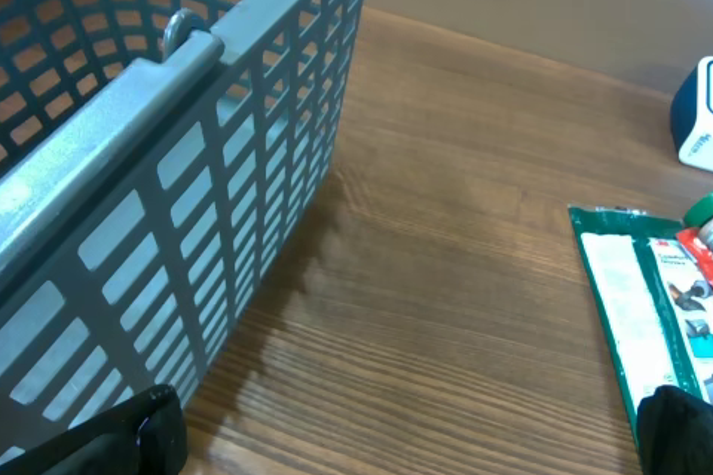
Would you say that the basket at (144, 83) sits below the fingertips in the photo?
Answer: no
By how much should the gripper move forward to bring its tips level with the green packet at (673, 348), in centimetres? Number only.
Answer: 26.6
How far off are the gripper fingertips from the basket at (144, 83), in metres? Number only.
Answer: 0.108
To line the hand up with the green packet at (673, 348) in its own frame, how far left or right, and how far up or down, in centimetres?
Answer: right by 22.4, down by 19.8
